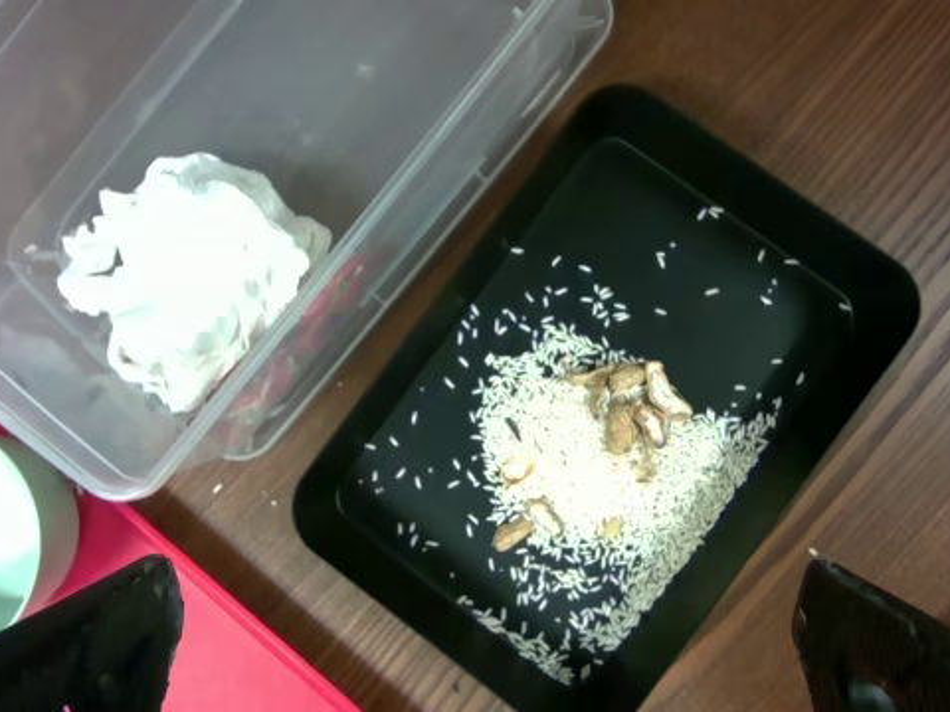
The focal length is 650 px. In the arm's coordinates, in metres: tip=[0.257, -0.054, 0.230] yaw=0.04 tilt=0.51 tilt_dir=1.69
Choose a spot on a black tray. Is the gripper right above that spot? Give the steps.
Black tray: pixel (636, 169)
Spot straight below the gripper: (509, 459)
Offset right in the image ≈ 0.066 m
Offset up in the image ≈ 0.151 m
Image right, in the arm's axes = (cos(yaw), sin(yaw)) = (cos(0.04), sin(0.04)) = (0.999, 0.040)
Image up, in the arm's axes = (-sin(yaw), cos(yaw)) = (-0.040, 0.999)
Move = offset right · image right + offset up · image up = 0.066 · (0.999, 0.040) + 0.151 · (-0.040, 0.999) = (0.060, 0.153) m
New position = tip + move = (0.257, -0.054) + (0.060, 0.153) = (0.317, 0.099) m
Length of the move = √(0.060² + 0.153²) = 0.164 m
Lined up (within 0.02 m)? 0.164 ≥ 0.02, so no
